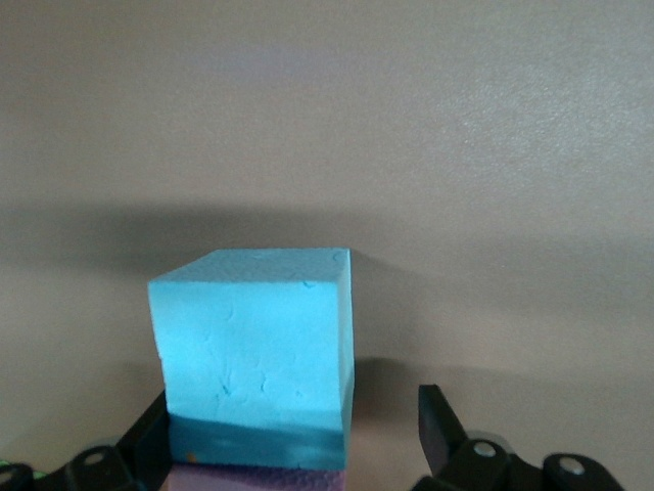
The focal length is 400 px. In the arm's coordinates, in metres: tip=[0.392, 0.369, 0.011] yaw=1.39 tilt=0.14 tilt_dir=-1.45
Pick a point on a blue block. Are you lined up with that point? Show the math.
Blue block: pixel (252, 322)
Spot straight below the gripper: (303, 391)
Offset right in the image ≈ -0.005 m
Offset up in the image ≈ 0.045 m
Image right, in the arm's axes = (cos(yaw), sin(yaw)) = (cos(1.39), sin(1.39)) = (0.180, 0.984)
Image up, in the arm's axes = (-sin(yaw), cos(yaw)) = (-0.984, 0.180)
Move = offset right × image right + offset up × image up = -0.005 × (0.180, 0.984) + 0.045 × (-0.984, 0.180) = (-0.045, 0.003) m
New position = tip + move = (0.392, 0.369) + (-0.045, 0.003) = (0.347, 0.372) m
Distance to move = √((-0.045)² + 0.003²) = 0.045 m
Lined up (within 0.02 m)? 0.045 ≥ 0.02, so no
